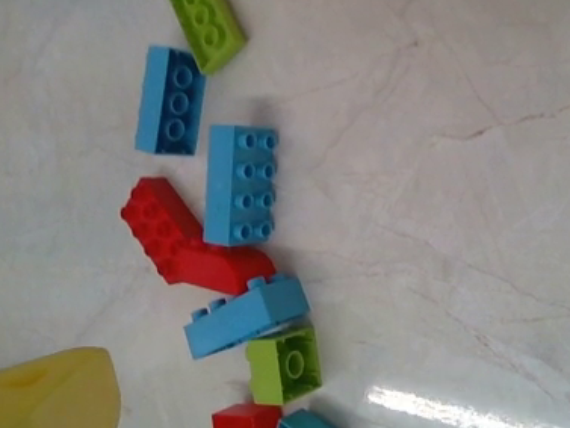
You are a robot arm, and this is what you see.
Query: If your eyes travel down the frame, which of the green brick @ (212, 29) or the blue lego @ (171, 100) is the final one they meet?
Result: The blue lego
Query: From the camera's perspective, should a hand pushing the blue brick @ (242, 168) sideways toward the gripper start on its right or left side?
Result: Left
